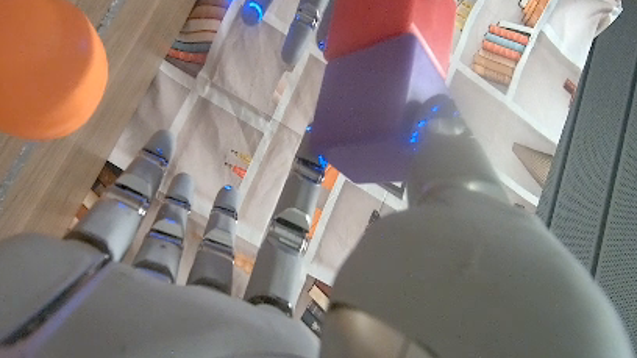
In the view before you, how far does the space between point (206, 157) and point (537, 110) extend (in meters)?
0.744

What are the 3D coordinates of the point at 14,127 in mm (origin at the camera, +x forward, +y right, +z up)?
(155, -155, 25)

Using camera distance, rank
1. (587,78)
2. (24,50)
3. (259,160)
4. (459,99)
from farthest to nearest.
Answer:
(587,78)
(459,99)
(259,160)
(24,50)

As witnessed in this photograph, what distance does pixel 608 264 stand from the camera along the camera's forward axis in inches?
56.46

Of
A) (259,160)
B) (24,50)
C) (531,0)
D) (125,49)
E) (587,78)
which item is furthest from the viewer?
(587,78)

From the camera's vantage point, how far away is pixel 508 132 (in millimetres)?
852

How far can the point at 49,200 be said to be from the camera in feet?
1.171

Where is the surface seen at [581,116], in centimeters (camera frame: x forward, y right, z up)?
(181.9, 114.0, 24.8)

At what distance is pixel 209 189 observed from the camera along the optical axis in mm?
579

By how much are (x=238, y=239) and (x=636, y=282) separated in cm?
141.8

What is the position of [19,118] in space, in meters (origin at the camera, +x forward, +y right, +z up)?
(0.152, -0.148, 0.029)

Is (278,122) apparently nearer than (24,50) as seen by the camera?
No

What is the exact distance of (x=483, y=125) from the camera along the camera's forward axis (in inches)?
32.56

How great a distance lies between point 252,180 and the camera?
0.613m

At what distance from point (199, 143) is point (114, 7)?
0.938 ft

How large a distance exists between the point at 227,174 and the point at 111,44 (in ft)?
0.945

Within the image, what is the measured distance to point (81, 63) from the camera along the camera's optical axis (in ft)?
0.537

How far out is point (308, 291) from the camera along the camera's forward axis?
0.626 metres

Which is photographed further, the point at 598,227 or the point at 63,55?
the point at 598,227

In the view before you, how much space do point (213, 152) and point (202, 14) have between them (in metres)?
0.227

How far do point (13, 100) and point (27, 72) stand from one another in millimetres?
15

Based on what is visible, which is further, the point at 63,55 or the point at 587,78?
the point at 587,78

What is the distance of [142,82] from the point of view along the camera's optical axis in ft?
1.680
